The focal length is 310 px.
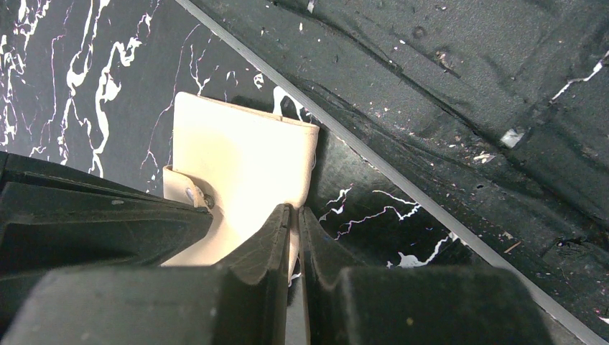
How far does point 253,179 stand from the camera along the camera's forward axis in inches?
5.88

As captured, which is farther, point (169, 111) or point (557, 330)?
point (169, 111)

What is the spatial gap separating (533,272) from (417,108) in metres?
0.081

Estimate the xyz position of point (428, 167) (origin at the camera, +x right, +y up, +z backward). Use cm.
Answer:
(5.5, 0.4, -13.1)

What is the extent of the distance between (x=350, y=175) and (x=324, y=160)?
1.4 cm

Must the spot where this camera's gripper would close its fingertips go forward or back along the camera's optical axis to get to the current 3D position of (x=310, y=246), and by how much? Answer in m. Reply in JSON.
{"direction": "back", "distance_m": 0.057}

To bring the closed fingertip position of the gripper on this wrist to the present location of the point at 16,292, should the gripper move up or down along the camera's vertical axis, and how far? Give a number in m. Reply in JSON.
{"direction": "down", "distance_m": 0.024}

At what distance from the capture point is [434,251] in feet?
0.412

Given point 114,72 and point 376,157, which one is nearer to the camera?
point 376,157

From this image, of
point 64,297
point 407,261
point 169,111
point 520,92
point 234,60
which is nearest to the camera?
point 64,297

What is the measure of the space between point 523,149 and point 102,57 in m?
0.251

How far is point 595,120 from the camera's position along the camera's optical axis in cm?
9.7

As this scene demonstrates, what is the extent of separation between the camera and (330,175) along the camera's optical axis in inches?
5.62

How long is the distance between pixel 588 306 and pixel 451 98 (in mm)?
93

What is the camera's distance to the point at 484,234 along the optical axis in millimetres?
129

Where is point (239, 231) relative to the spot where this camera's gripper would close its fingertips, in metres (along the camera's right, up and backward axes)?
(-0.028, -0.011, -0.011)

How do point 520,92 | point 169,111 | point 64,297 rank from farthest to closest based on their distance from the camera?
point 169,111 → point 520,92 → point 64,297

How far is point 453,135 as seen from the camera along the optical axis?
0.404ft

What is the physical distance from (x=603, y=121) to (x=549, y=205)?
0.032 metres

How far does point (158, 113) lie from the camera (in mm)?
194

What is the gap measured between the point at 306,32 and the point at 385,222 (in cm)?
9.6

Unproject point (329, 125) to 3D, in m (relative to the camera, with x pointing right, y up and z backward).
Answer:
(0.014, 0.023, -0.141)

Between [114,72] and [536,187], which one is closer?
[536,187]

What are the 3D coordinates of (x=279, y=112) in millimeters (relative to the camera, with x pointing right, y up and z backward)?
(-9, 30, -150)

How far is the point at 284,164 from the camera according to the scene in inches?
5.54

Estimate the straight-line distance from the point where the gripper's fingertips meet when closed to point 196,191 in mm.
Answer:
51

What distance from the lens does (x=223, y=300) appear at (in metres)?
0.036
